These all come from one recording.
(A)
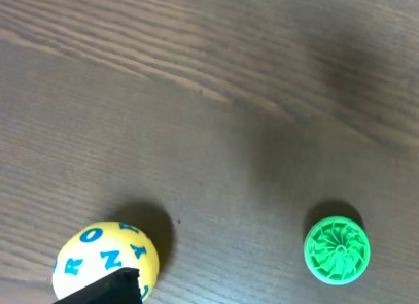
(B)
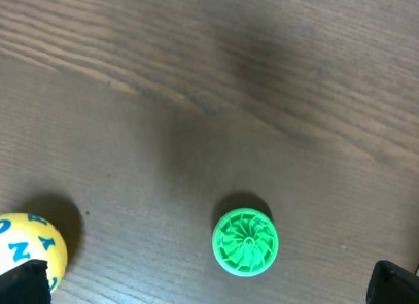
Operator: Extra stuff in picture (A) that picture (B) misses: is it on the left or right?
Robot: left
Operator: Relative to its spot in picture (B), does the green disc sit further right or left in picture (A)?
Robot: right
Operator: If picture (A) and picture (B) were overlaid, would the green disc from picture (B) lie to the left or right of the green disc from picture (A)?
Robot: left
